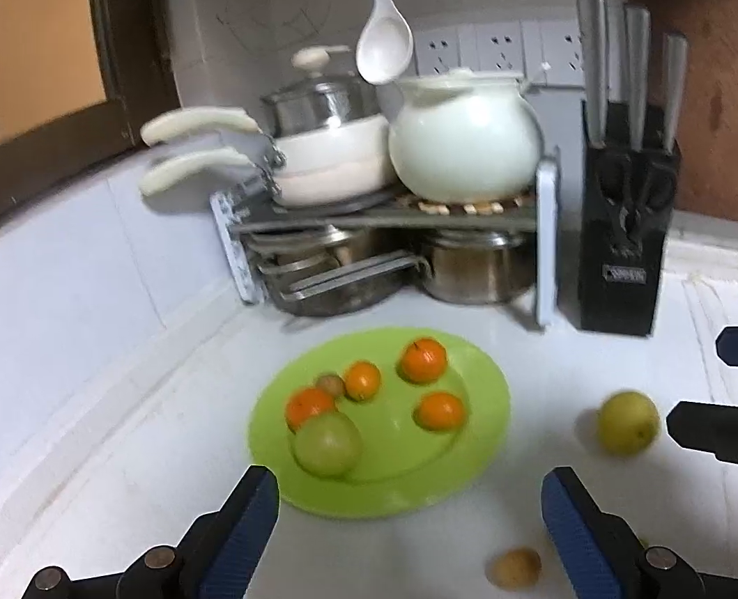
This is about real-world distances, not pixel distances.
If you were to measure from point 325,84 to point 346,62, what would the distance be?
5.8cm

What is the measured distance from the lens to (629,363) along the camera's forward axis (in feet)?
1.157

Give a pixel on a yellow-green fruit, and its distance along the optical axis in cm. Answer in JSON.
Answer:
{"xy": [627, 421], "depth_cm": 25.0}

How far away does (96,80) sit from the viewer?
0.426 metres

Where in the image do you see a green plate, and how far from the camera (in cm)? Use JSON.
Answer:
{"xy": [471, 444], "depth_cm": 29.5}

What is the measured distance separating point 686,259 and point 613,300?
0.217 metres

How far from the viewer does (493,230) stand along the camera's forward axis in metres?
0.437

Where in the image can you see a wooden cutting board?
(735, 95)

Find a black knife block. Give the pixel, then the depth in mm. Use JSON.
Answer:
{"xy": [624, 250], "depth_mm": 358}

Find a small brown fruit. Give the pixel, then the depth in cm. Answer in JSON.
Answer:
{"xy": [514, 567], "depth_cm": 19.4}

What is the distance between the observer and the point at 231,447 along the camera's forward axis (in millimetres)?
358

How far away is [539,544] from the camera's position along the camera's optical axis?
0.224 metres

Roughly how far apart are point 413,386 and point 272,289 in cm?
25.5

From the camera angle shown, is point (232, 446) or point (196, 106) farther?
point (196, 106)

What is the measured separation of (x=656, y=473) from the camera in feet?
0.795

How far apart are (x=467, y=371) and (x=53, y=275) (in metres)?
0.427

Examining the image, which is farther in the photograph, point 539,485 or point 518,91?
point 518,91

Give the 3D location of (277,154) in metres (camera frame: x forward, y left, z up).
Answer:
(0.472, 0.108, 0.169)

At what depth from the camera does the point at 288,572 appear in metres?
0.241

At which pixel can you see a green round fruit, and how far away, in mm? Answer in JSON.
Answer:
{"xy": [327, 444], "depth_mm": 285}

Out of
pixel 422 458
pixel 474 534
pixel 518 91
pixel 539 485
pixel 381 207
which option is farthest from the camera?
pixel 381 207

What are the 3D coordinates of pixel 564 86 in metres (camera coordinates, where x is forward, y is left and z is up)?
(0.459, -0.239, 0.282)

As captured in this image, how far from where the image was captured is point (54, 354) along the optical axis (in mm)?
358
